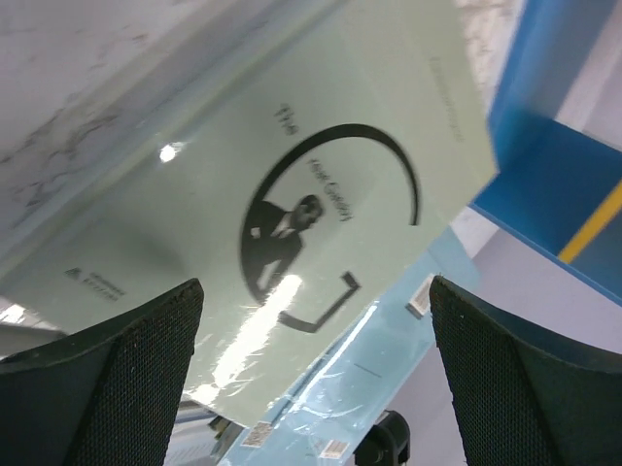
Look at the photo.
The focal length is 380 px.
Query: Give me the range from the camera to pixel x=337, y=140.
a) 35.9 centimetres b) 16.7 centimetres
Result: b
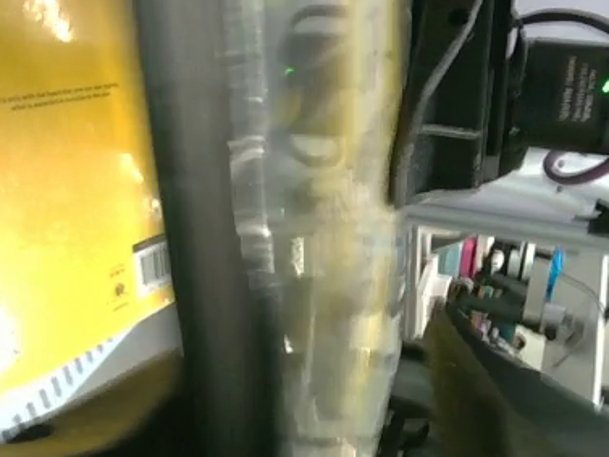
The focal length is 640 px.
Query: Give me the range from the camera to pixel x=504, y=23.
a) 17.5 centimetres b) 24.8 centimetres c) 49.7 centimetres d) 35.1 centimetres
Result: b
